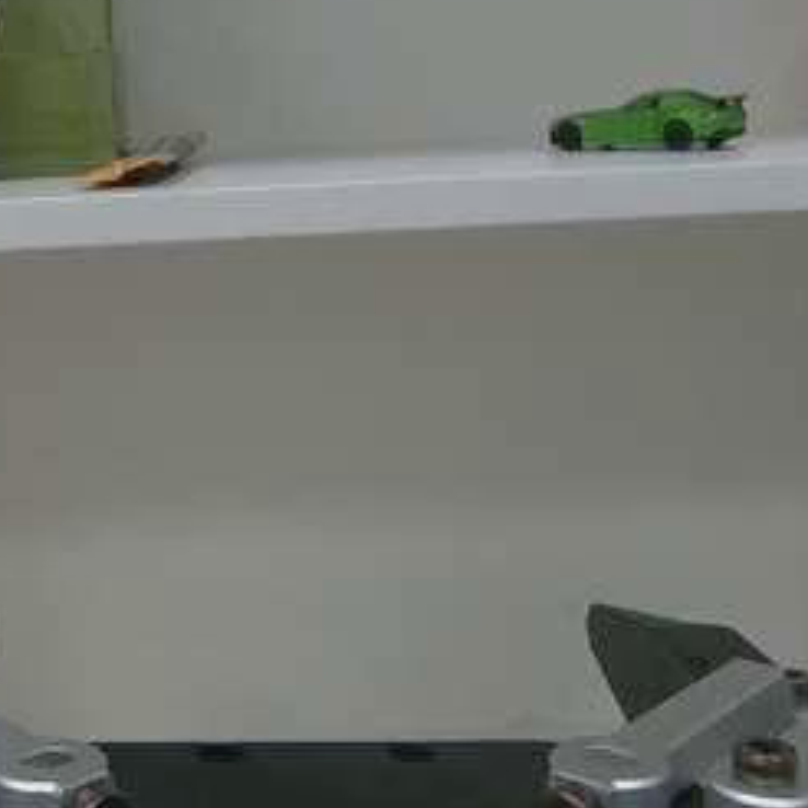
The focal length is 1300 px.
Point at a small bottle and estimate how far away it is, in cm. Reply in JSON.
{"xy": [8, 44], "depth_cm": 56.3}
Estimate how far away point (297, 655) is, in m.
0.753
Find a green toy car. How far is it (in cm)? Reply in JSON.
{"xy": [665, 119], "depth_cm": 52.8}
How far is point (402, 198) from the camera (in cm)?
46.1
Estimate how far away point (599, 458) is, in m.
0.730
